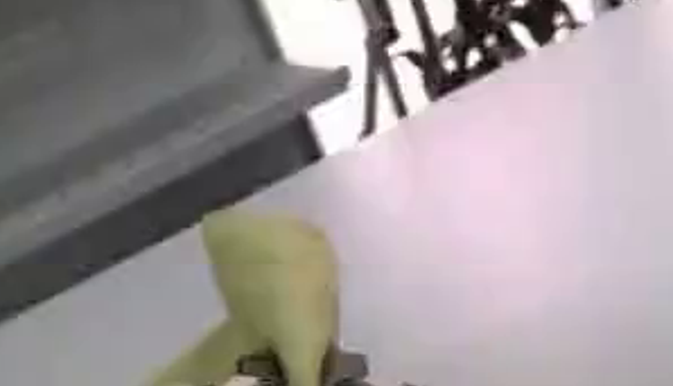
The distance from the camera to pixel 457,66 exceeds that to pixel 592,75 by 78.0 cm.
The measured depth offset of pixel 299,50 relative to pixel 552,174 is 107.6 cm.
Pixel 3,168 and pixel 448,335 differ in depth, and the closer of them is pixel 448,335.
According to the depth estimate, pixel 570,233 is 38.6 cm from the camera.
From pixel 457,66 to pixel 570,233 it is 100.7 cm.
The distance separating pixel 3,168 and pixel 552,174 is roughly 112.7 cm.
